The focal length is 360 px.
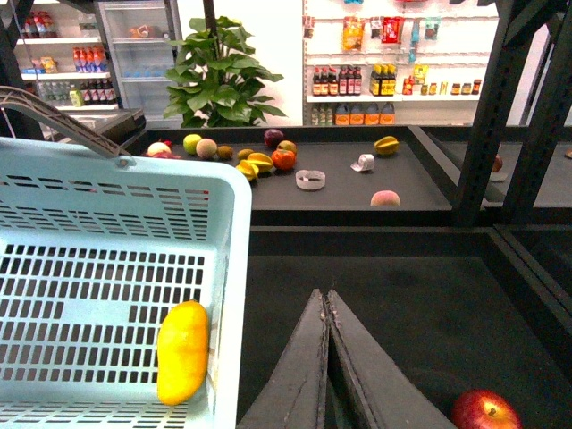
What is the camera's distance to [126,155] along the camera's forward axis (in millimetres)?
336

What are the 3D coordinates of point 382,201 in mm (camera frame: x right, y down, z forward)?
(262, -47, 976)

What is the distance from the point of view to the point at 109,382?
1.439 ft

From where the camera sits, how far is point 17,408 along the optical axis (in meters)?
0.389

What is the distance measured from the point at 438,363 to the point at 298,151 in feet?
3.245

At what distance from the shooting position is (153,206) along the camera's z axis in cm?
40.0

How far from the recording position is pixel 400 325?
656mm

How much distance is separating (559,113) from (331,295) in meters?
0.834

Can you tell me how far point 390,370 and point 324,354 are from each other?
0.059 feet

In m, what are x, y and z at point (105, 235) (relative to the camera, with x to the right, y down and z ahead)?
(-0.245, 0.023, 0.477)

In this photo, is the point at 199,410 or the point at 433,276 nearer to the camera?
the point at 199,410

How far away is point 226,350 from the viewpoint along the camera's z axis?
0.290 metres

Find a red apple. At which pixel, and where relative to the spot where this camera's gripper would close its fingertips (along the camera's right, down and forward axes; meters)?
(484, 413), offset (0.247, 0.228, 0.352)

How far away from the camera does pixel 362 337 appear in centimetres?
7.7

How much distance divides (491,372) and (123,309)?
1.868 feet

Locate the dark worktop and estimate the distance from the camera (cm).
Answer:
(402, 277), 76.6 cm

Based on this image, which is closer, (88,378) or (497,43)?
(88,378)

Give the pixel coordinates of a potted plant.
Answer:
(219,81)

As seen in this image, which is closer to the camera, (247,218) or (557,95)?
(247,218)

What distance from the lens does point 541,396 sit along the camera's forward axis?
0.532 meters
